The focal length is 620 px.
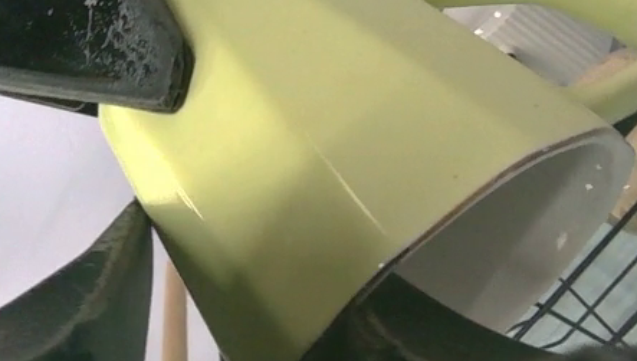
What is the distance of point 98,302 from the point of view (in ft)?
0.279

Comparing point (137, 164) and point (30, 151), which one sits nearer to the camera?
point (137, 164)

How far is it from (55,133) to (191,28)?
61.9 cm

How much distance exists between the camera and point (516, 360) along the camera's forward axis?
0.072m

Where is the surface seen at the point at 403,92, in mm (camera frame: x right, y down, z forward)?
(13, -14, 101)

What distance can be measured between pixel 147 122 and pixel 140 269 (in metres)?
0.028

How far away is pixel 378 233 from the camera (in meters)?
0.091

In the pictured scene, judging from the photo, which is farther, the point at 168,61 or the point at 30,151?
the point at 30,151

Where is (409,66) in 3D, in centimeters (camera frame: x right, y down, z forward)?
(1.4, -1.9, 10.3)

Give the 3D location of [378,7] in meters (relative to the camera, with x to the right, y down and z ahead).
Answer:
(0.011, -0.032, 0.117)

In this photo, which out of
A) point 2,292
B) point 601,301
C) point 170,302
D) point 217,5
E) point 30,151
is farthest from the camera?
point 2,292

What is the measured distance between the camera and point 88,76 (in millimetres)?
119

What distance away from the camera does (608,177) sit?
13.6 centimetres

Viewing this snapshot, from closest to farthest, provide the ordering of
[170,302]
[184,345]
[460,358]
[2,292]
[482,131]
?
[460,358] → [482,131] → [184,345] → [170,302] → [2,292]

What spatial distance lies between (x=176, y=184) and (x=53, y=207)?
2.159 ft

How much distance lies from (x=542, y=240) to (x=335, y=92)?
0.074 metres

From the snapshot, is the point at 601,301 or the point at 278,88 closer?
the point at 278,88

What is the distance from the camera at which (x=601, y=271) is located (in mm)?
435

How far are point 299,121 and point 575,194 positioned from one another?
0.072 metres

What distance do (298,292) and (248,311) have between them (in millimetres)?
12

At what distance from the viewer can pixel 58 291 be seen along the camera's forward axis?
0.089 meters

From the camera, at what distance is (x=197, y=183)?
109 millimetres

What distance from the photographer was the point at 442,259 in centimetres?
15.2
